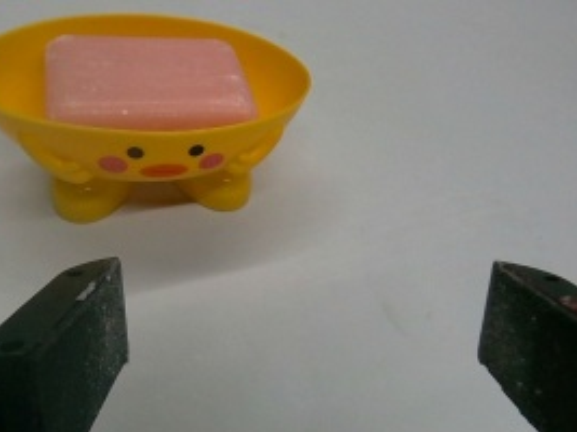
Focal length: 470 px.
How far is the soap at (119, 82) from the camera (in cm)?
17.1
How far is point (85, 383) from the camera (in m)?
0.08
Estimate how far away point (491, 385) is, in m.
0.19
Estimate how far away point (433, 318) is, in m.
0.20
